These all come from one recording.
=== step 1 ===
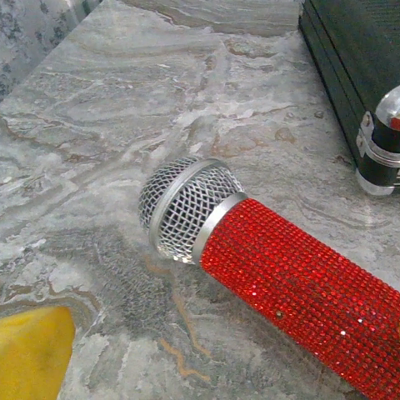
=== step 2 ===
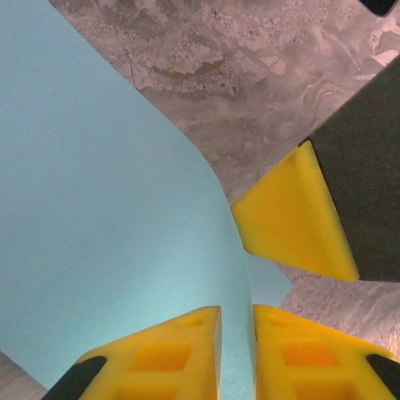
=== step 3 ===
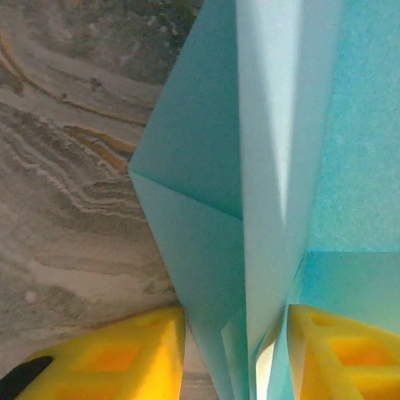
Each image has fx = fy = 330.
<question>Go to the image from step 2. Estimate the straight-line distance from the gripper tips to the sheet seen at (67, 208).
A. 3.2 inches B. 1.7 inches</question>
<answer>A. 3.2 inches</answer>
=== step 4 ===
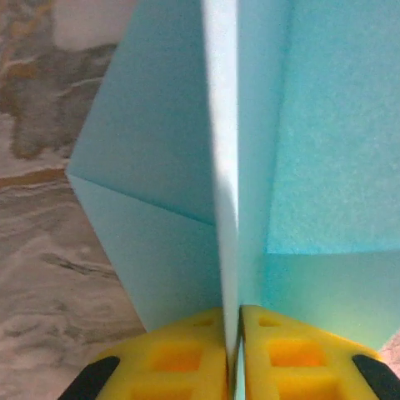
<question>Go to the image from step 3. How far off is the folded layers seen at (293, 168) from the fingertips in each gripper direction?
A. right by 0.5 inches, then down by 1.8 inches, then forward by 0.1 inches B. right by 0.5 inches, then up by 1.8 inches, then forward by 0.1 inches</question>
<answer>B. right by 0.5 inches, then up by 1.8 inches, then forward by 0.1 inches</answer>
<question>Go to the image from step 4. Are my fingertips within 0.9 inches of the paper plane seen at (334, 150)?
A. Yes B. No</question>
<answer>B. No</answer>
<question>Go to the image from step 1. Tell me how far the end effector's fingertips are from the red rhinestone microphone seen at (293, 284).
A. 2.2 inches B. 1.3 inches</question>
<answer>B. 1.3 inches</answer>
